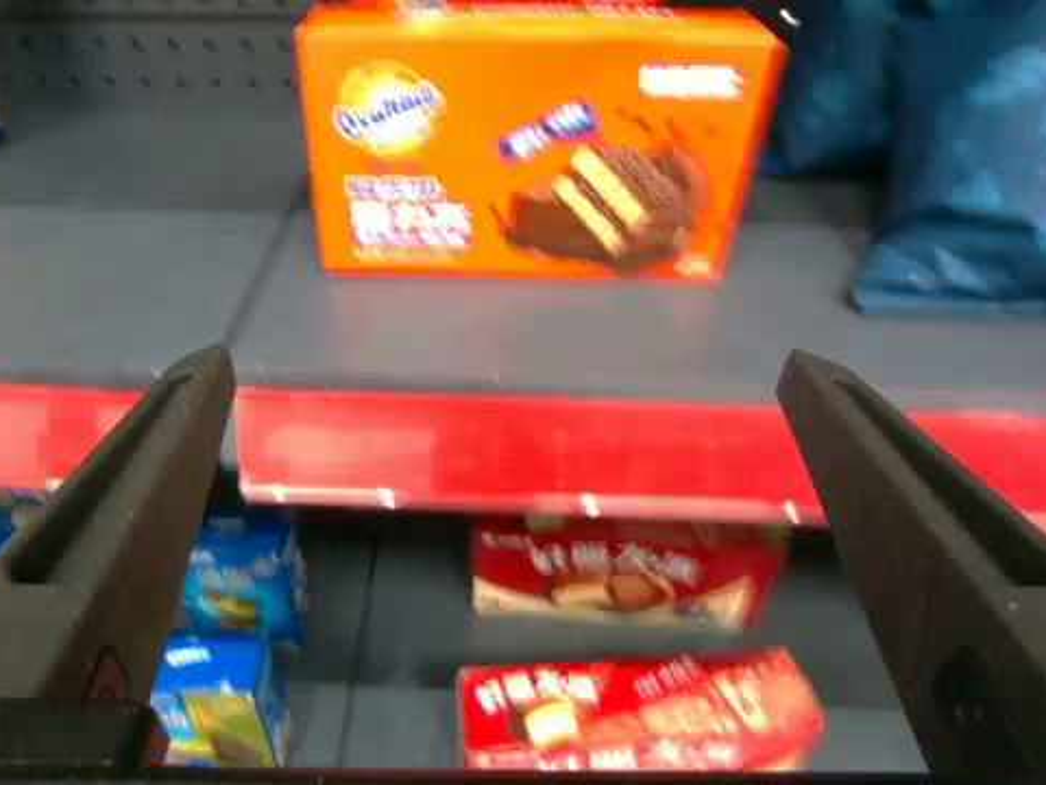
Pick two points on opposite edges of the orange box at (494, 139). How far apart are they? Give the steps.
Physical size: about 18.5 cm
Endpoints: (308, 136), (757, 144)
Size in the image = sqrt((757 - 308)^2 + (144 - 136)^2) = 449 px
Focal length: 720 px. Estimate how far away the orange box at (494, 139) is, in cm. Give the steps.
Distance = focal length * physical size / size in the image = 720 * 18.5 / 449 = 29.7 cm
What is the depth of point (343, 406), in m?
0.266
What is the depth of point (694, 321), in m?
0.307
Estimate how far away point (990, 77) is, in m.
0.293
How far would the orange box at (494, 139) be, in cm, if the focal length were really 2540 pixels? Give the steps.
Distance = focal length * physical size / size in the image = 2540 * 18.5 / 449 = 104.7 cm
